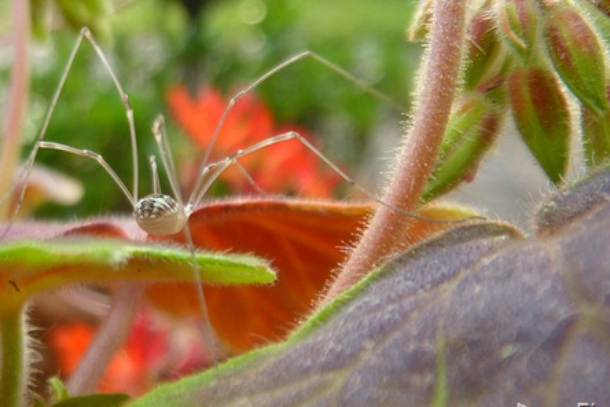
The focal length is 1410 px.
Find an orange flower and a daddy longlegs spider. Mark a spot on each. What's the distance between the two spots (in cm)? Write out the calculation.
Orange flower: at (247, 134), depth ≈ 27.7 cm
Daddy longlegs spider: at (173, 205), depth ≈ 16.8 cm
Gap in the image plane ≈ 1.6 cm
Depth gap = 27.7 - 16.8 = 10.9 cm
Distance = √(gap in the image plane² + depth gap²) = √(1.6² + 10.9²) = 11.0 cm
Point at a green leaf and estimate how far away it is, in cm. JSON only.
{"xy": [447, 333], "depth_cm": 11.3}
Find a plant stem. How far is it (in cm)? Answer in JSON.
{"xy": [10, 371], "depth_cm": 13.8}
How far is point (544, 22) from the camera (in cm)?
12.8
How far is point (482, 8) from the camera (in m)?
0.13
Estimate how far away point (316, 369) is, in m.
0.11
